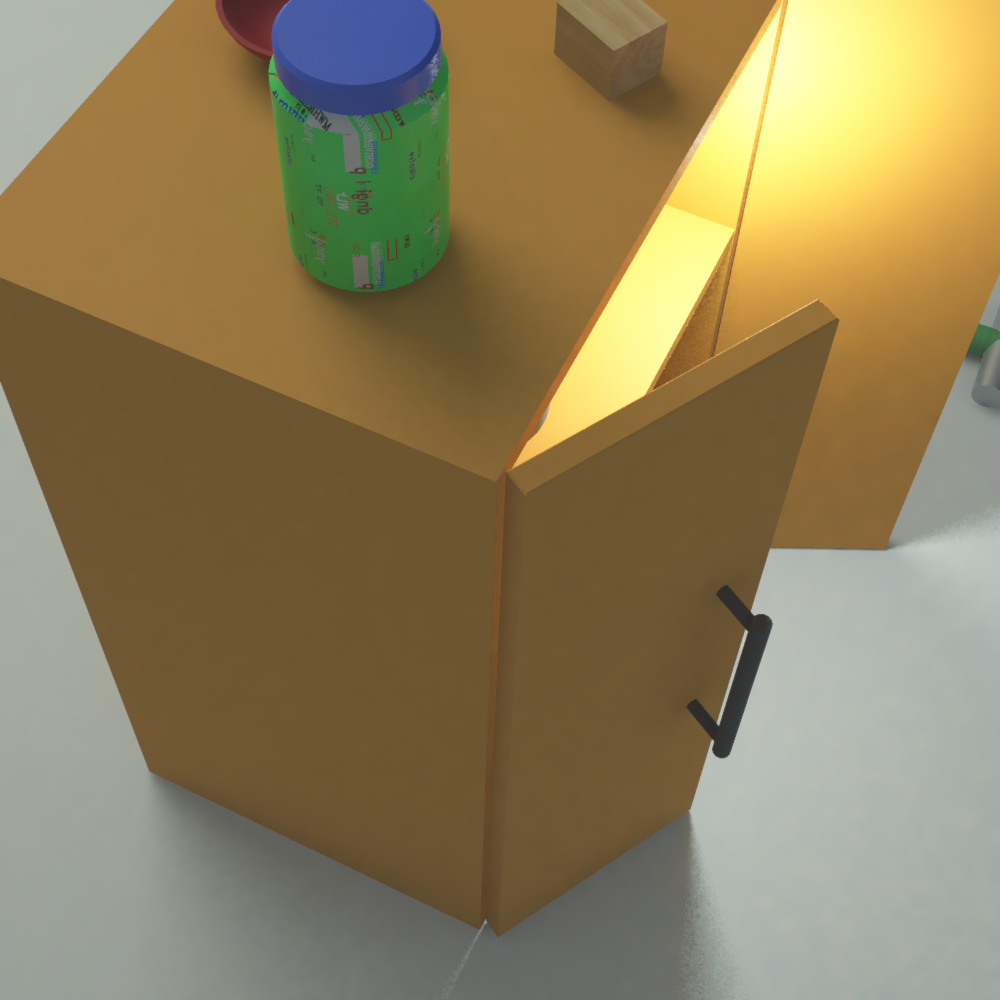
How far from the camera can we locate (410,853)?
103.4 cm

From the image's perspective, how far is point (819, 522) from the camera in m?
1.227

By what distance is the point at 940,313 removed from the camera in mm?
1024

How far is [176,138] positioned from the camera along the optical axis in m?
0.743

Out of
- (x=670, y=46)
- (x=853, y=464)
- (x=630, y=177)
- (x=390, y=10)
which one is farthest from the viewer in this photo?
(x=853, y=464)

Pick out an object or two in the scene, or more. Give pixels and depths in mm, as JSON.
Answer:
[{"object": "jar", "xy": [362, 138], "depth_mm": 615}]

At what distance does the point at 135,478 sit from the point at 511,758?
23.9cm

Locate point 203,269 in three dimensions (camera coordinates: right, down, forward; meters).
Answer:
(-0.126, -0.098, 0.701)

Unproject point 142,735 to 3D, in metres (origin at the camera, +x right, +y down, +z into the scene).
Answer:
(-0.237, 0.156, 1.093)

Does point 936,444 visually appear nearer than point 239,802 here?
No

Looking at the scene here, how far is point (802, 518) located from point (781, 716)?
0.489ft

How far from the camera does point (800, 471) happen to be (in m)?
1.171

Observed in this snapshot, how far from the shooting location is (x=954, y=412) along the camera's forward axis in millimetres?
1334

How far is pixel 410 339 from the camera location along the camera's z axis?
0.683 m

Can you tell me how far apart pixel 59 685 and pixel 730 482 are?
2.027 feet

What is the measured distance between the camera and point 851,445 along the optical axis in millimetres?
1143

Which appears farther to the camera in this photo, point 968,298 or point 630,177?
point 968,298

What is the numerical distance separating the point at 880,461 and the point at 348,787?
0.444 metres
